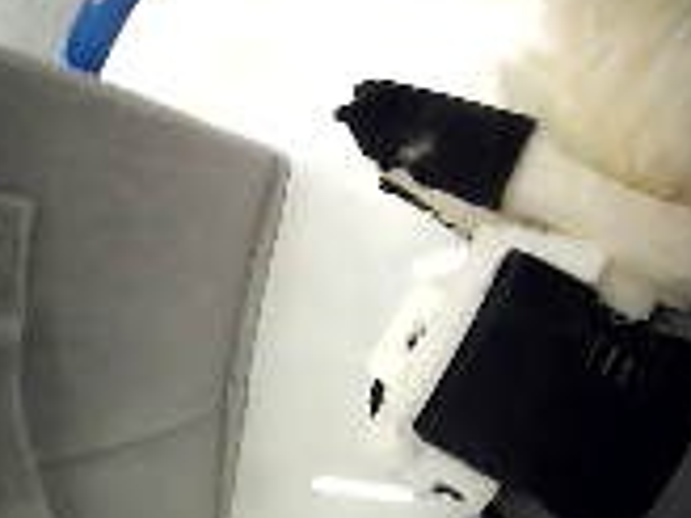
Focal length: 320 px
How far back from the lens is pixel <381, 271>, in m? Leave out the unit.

0.098

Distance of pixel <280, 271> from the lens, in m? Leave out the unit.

0.122

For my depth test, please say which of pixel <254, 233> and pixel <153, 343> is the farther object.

pixel <254, 233>

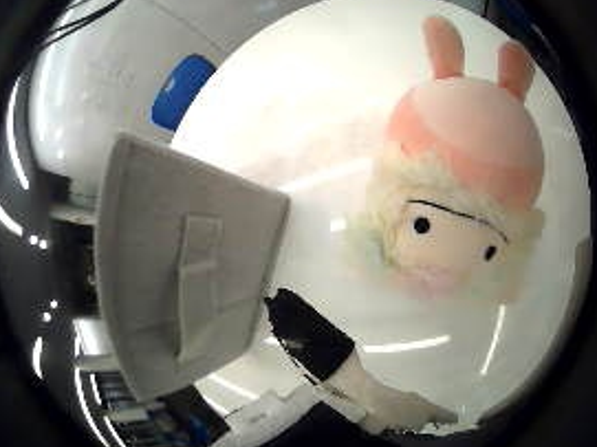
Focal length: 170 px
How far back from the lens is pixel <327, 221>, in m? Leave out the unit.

0.159

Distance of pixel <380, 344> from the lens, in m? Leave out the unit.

0.125

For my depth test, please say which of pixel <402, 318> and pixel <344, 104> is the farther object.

pixel <344, 104>

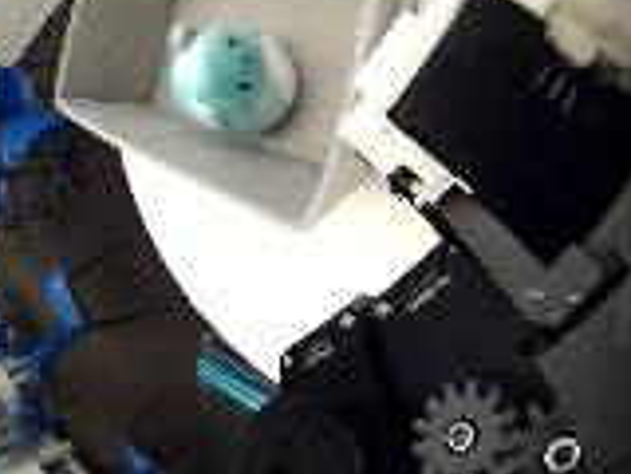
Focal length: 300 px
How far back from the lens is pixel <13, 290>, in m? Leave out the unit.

3.414

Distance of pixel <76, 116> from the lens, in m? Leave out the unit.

0.214

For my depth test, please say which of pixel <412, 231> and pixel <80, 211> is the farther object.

pixel <80, 211>

